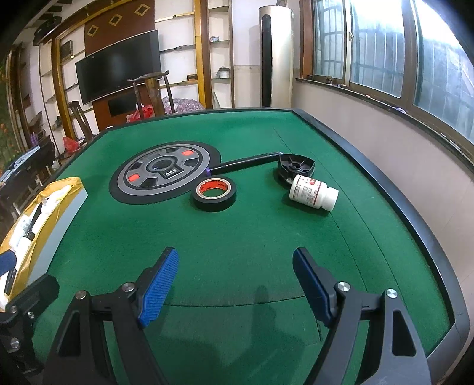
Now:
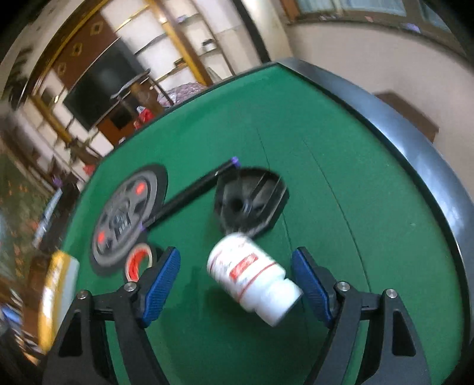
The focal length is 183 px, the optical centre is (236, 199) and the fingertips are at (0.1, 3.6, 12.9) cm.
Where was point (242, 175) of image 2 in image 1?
[291, 158]
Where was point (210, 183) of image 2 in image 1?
[264, 160]
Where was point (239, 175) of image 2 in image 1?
[290, 157]
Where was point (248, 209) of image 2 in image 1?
[300, 169]
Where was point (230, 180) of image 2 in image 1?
[283, 160]
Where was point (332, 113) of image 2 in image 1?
[333, 152]
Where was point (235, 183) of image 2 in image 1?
[287, 161]
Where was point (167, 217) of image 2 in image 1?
[229, 171]
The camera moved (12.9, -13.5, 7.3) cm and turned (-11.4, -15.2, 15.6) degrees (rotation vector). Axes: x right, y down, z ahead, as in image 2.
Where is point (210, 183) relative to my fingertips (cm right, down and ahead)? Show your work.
In image 1: (264, 160)
Lens distortion: small
With the camera's turn undone = (264, 160) rotated by (11.4, 15.2, -15.6) degrees = (301, 101)
Parallax in x = 301 - 210 = 91 px
Pixels from centre = 301 - 236 = 65 px
Depth = (focal length * move right - pixels from centre * move ahead) / parallax = (183 * 12.9 - 65 * 7.3) / 91 = (2360.7 - 474.5) / 91 = 1886.2 / 91 = 20.7 cm
Right of the camera = (x - centre x) * depth / focal length = (210 - 236) * 20.7 / 183 = -2.9 cm
Down from the camera = (y - centre y) * depth / focal length = (183 - 199) * 20.7 / 183 = -1.8 cm
Offset = (right, down, depth) - fingertips = (-2.9, -1.8, 20.7) - (0.1, 3.6, 12.9) = (-3.0, -5.4, 7.8) cm
Would the fingertips close on that exact spot? no
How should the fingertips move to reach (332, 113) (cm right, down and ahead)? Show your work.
In image 1: (333, 152)
Lens distortion: too large to triangulate
Depth by eye ≈ 20.3 cm
Right of the camera ≈ 13.2 cm
Down from the camera ≈ -11.7 cm
Offset = (right, down, depth) - fingertips = (13.2, -11.7, 20.3) - (0.1, 3.6, 12.9) = (13.1, -15.3, 7.4) cm
Would the fingertips close on that exact spot? no
